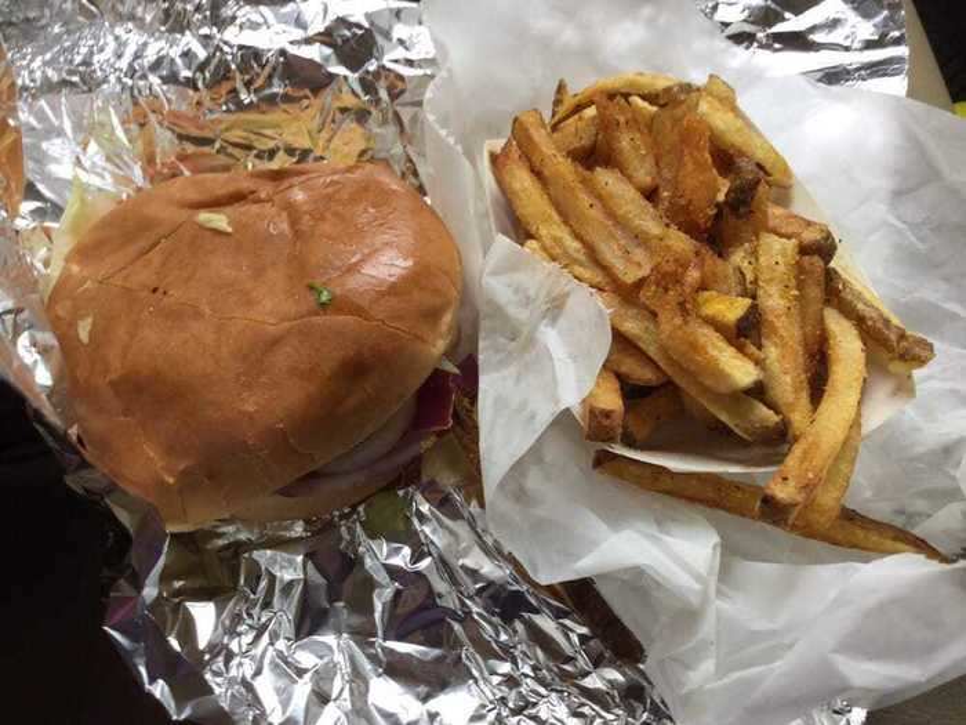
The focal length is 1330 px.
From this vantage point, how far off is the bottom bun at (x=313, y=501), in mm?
Depth: 389 mm.

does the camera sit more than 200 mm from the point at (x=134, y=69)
Yes.

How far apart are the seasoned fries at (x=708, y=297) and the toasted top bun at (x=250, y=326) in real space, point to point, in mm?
They're about 123 mm apart.

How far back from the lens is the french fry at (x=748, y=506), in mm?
It's 344 mm away.

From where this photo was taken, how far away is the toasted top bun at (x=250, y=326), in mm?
Looks like 361 mm.

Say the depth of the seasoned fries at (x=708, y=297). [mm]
Approximately 341 mm.

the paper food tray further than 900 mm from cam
No.

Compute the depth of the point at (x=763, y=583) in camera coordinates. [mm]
Roughly 357 mm.

